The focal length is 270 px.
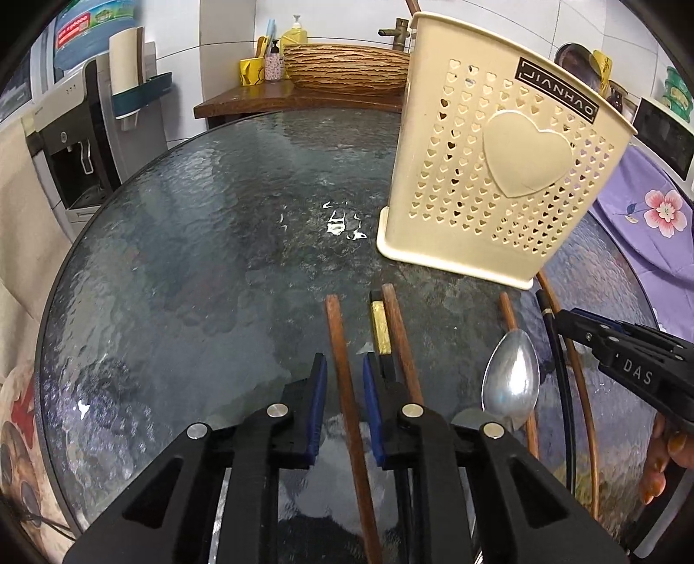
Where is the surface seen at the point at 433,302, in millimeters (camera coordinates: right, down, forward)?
(55, 7, 165)

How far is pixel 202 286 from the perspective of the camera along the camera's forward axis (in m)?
0.16

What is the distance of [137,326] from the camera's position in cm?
13.1

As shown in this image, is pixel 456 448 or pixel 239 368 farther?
pixel 239 368

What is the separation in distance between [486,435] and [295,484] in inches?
3.33

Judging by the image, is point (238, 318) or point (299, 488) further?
point (238, 318)

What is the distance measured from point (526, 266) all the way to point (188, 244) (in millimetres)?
257

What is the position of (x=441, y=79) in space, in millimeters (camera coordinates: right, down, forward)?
(42, -95, 85)

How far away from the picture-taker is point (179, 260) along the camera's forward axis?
168mm

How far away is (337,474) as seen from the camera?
0.327 feet

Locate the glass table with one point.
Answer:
[195,260]

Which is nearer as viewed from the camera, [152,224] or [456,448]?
[456,448]

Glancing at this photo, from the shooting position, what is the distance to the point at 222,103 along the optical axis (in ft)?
1.62

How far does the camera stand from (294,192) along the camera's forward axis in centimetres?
22.8

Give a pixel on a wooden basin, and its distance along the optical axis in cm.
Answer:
[347, 65], 45.4 cm

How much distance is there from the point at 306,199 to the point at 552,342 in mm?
230

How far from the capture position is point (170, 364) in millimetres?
121

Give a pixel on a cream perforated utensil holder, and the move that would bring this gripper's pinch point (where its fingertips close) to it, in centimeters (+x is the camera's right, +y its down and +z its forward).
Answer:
(498, 173), offset (8.2, -9.8, -1.5)

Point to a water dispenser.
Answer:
(73, 143)

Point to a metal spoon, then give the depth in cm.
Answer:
(512, 382), 11.6 cm

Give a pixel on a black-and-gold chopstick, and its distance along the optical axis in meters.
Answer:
(382, 329), 0.141 meters

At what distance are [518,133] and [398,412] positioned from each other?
0.14 m

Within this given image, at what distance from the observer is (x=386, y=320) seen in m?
0.15
